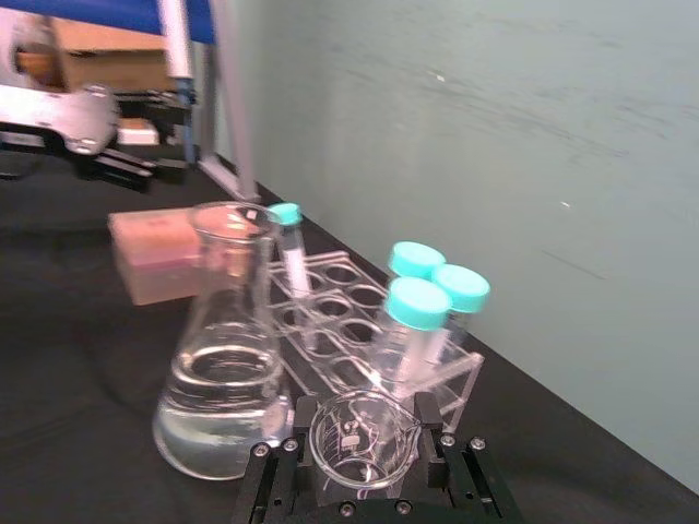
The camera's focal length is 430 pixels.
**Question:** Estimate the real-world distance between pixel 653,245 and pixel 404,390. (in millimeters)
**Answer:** approx 548 millimetres

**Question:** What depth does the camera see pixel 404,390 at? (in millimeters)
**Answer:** The depth is 242 millimetres.

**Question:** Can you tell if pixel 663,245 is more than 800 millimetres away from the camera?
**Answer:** no

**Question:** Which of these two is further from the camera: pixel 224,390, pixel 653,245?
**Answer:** I'd go with pixel 653,245.

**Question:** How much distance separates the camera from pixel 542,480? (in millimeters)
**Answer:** Somewhere near 290 millimetres.

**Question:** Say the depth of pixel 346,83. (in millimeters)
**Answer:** It's roughly 1036 millimetres from the lens.

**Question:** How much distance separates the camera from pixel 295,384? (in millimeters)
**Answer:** Somewhere near 327 millimetres.

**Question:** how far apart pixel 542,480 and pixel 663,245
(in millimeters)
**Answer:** Best guess: 466 millimetres.

